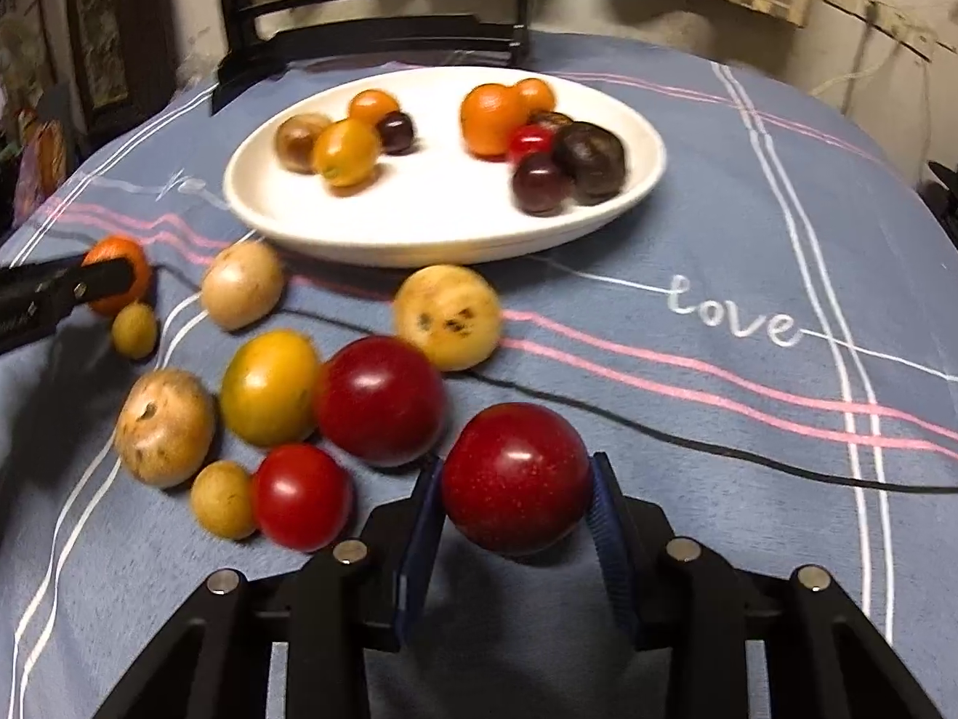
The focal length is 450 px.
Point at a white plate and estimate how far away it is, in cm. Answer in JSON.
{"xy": [437, 205], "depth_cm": 22.4}
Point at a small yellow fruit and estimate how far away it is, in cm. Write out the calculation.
Location: (445, 310)
Edge pixels: (407, 279), (493, 350)
Size in pixels = √((493 − 407)² + (350 − 279)²) = 112 px
True size ≈ 4.0 cm
Distance = focal length × true size ÷ size in pixels = 450 × 4.0 ÷ 112 = 16.1 cm
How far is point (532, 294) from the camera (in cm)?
19.2
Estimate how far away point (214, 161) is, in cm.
26.3
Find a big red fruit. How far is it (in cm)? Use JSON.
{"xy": [300, 493], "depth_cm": 11.0}
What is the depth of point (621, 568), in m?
0.077
